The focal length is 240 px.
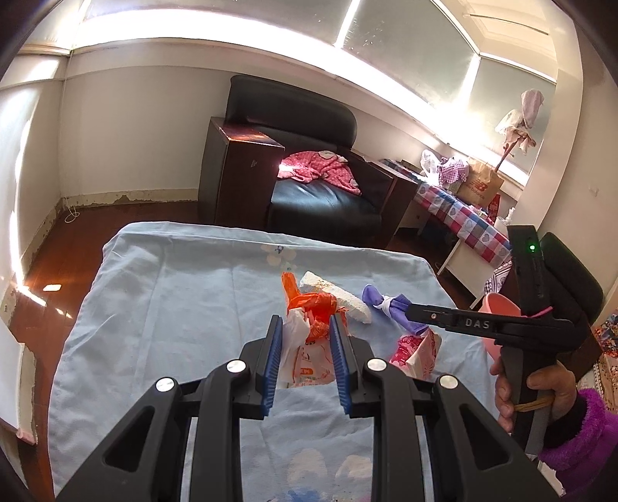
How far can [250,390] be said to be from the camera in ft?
0.23

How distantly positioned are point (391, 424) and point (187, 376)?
6.67 inches

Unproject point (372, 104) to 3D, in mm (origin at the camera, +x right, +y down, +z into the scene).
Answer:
(459, -1104, 1353)

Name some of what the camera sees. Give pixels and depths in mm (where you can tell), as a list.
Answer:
- checked cloth [464, 220]: 1304 mm
- orange-and-white plastic bag [309, 340]: 122 mm
- purple sleeve [569, 440]
- blue-covered table [174, 309]: 205 mm

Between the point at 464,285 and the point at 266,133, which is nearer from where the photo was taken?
the point at 266,133

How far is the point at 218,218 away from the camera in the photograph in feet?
2.39

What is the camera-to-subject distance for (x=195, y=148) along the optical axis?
112.0 centimetres

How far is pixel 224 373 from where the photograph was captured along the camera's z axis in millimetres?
71

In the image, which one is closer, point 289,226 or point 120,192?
point 289,226

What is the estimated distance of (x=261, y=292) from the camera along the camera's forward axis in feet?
0.86

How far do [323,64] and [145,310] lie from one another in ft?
5.01

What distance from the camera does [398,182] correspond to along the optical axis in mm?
967

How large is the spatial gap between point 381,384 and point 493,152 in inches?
96.60

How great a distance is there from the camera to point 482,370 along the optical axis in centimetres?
24.3

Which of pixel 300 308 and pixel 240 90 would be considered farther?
pixel 240 90

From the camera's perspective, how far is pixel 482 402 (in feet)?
0.66

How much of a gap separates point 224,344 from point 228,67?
129.6cm

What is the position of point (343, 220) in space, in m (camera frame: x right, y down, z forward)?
(0.151, -0.170, 0.953)
